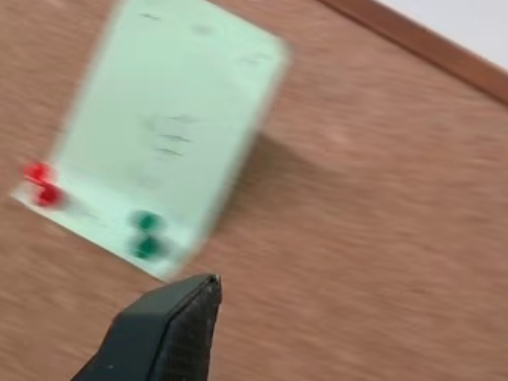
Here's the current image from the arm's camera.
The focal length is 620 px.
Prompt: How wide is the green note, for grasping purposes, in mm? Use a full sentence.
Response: In reality, the green note is 52 millimeters wide.

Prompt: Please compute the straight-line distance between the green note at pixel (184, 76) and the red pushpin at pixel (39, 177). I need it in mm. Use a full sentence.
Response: The real-world distance between the green note at pixel (184, 76) and the red pushpin at pixel (39, 177) is approximately 51 millimeters.

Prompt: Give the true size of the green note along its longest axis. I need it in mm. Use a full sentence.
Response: Judging from the image, the green note is about 74 millimeters long.

